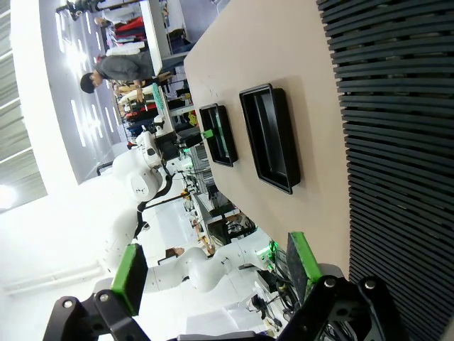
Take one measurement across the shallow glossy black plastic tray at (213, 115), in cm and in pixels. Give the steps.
Real size ≈ 20.1 cm
Edge pixels: (211, 104), (226, 166)
Size in the image = √((226 - 211)² + (166 - 104)²) = 64 px
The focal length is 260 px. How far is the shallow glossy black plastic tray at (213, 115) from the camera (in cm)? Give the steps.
Distance = focal length × real size / size in the image = 260 × 20.1 / 64 = 81.7 cm
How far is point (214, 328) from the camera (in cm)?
130.7
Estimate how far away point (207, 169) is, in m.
2.700
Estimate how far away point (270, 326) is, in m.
1.271
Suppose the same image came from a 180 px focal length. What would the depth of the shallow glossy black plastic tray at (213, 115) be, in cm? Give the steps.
Distance = focal length × real size / size in the image = 180 × 20.1 / 64 = 56.5 cm
